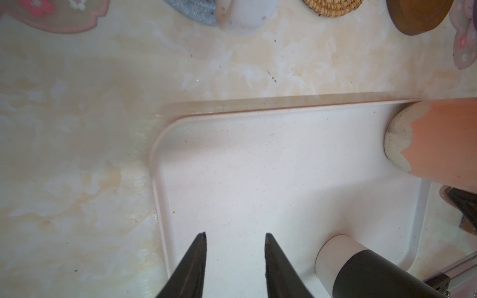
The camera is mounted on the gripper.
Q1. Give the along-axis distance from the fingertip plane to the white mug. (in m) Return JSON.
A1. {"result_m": 0.016}

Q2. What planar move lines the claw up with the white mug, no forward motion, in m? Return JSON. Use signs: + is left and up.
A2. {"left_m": -0.002, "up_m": 0.101}

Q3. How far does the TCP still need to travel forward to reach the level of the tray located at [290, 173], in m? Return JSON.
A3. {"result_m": 0.087}

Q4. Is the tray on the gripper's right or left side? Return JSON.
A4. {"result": "right"}

